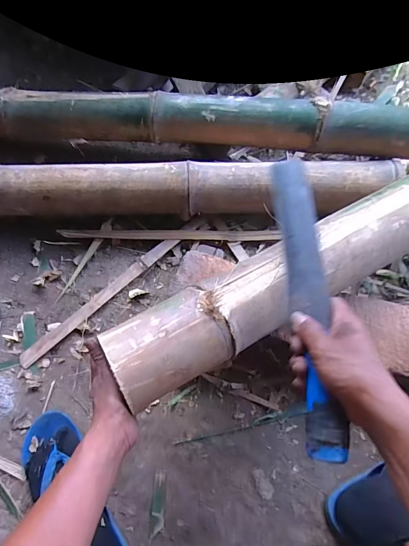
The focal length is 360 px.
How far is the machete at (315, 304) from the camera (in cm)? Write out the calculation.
Edge pixels: (288, 160), (330, 463)
True span ≈ 34.9 cm
Span in the image = √((330 − 288)² + (463 − 160)²) = 306 px
Distance from the camera = focal length × true span / span in the image = 360 × 34.9 / 306 = 41.1 cm
